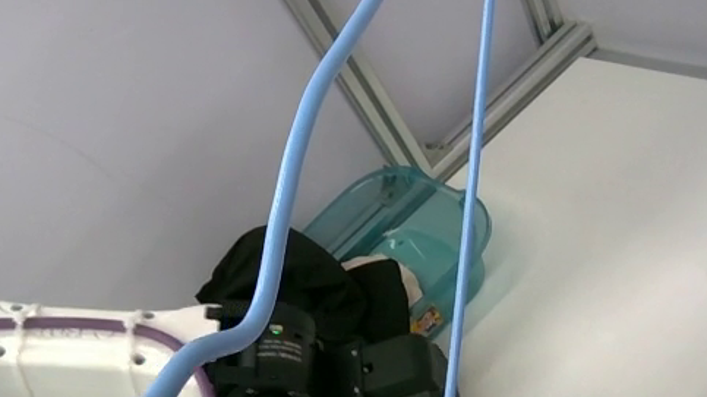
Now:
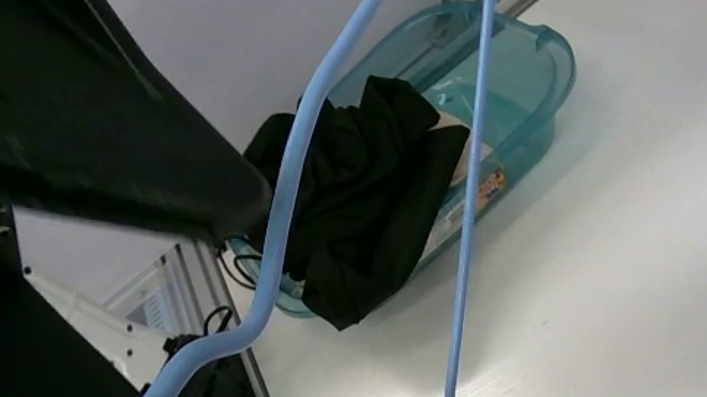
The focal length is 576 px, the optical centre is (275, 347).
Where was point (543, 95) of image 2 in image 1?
[470, 243]
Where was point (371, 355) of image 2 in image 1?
out of view
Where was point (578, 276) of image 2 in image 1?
[520, 394]
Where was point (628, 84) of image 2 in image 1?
[539, 231]
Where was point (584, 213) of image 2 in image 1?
[518, 338]
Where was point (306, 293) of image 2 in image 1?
out of view
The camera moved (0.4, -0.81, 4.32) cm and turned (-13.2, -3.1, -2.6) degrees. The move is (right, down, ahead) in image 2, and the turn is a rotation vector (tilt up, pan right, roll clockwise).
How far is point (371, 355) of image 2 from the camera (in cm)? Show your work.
In image 1: out of view, so can't triangulate
Depth by eye ≈ 59.2 cm
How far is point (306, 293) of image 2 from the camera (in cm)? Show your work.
In image 1: out of view, so can't triangulate
Depth by eye ≈ 54.2 cm
